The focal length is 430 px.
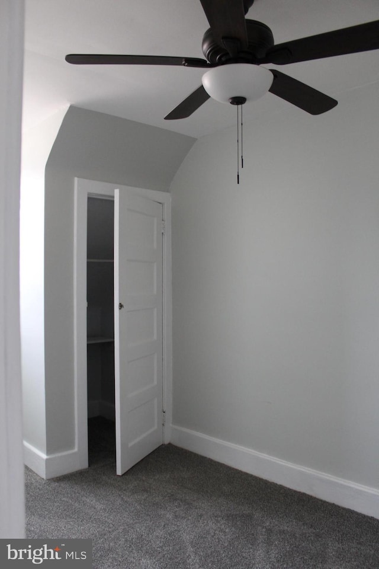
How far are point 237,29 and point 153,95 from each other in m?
1.55

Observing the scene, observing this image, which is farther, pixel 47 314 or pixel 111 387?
pixel 111 387

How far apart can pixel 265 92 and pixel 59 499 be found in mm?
2692

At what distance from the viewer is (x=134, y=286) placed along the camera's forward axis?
11.3 feet

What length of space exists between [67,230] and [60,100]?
0.91m

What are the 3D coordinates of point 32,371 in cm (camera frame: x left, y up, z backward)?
(120, -67, -334)

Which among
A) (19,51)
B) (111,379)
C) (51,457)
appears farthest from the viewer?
(111,379)

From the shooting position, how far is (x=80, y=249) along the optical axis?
334 centimetres

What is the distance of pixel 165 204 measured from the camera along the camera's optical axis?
12.7ft

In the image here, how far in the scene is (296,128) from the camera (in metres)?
2.99

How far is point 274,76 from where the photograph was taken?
5.45ft

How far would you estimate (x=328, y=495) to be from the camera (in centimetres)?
279

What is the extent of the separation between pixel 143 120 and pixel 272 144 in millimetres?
975

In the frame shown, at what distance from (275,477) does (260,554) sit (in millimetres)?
865

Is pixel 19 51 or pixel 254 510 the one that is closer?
pixel 19 51

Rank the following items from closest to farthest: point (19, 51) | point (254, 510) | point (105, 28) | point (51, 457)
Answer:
point (19, 51) < point (105, 28) < point (254, 510) < point (51, 457)

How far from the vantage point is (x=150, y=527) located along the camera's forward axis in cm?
251

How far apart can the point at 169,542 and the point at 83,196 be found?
94.3 inches

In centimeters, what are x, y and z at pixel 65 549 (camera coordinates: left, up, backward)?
(52, -111, -182)

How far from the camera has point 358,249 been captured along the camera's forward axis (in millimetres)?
2689

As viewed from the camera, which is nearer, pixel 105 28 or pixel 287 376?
pixel 105 28

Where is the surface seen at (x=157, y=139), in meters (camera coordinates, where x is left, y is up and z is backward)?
(0.26, 1.16, -3.47)

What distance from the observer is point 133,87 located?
8.75 feet
